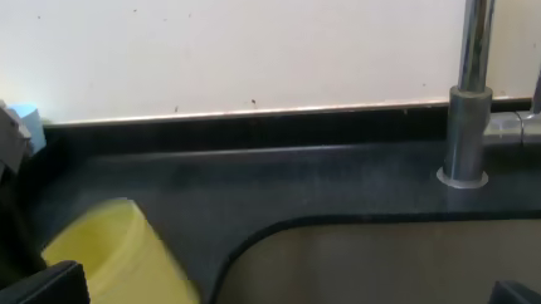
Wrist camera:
Image-space vertical direction of the yellow cup relative to the faucet: up or down?
[1] up
[2] down
2

In terms of the image's left and right, which way does the yellow cup go to reach the faucet?
[1] right
[2] left
1

In terms of distance from the camera, is the yellow cup closer or farther than the faucet?
[1] closer
[2] farther
1

